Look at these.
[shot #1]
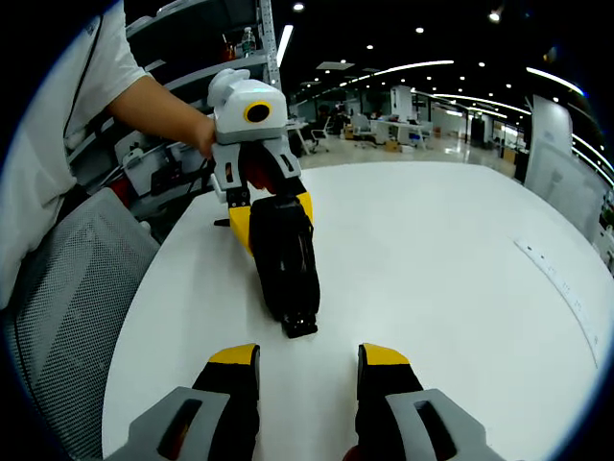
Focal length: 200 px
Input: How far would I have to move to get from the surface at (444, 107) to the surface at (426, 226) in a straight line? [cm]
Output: 622.2 cm
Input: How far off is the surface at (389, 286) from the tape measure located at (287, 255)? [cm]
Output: 10.7 cm
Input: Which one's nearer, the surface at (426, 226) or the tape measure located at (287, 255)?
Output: the tape measure located at (287, 255)
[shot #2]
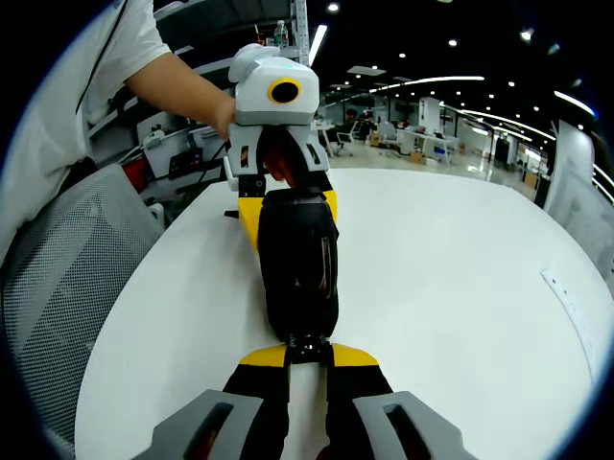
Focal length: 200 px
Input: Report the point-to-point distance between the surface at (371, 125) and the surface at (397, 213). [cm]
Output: 566.8 cm
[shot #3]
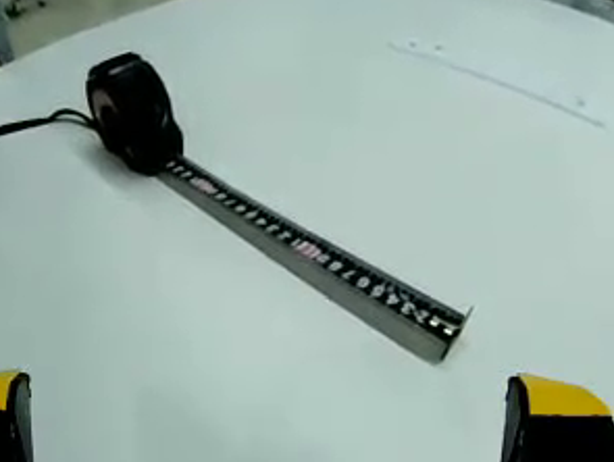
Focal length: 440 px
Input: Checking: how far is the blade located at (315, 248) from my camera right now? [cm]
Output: 26.7 cm
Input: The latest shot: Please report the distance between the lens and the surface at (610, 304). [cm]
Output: 23.2 cm
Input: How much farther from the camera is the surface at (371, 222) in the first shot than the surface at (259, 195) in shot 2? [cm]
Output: 11.2 cm
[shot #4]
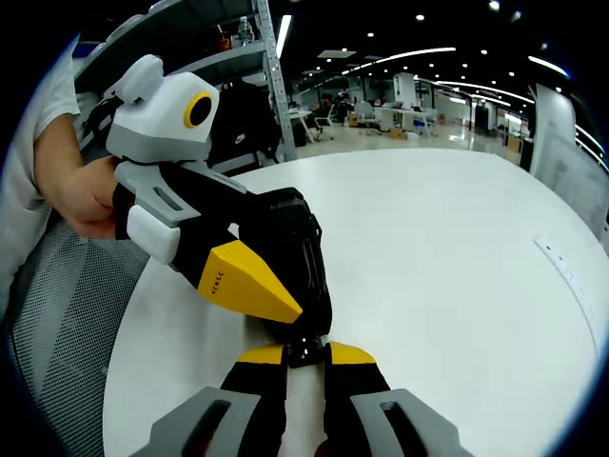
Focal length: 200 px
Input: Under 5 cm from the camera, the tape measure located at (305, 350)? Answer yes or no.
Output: no
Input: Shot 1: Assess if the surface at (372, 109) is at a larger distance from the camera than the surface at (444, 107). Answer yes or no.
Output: yes
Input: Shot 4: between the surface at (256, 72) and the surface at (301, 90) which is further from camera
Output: the surface at (301, 90)
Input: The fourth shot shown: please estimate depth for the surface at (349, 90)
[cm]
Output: 473.8 cm
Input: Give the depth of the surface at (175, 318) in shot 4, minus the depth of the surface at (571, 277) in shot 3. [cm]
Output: -8.1 cm
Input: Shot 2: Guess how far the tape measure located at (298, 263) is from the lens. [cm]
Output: 11.5 cm
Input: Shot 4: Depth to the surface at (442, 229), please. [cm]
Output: 21.2 cm
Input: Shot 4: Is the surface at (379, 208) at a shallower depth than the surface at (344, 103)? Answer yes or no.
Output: yes
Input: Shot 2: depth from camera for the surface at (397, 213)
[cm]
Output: 30.1 cm
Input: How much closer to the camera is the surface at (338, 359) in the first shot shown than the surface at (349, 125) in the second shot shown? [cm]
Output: 471.1 cm
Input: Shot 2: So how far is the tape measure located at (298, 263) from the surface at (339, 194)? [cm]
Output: 28.7 cm
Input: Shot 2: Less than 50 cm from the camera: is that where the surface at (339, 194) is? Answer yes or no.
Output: yes
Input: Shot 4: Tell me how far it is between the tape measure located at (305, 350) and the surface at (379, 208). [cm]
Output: 22.4 cm
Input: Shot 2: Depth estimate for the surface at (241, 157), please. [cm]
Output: 18.3 cm
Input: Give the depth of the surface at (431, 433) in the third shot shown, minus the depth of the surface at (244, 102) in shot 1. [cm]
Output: 3.5 cm
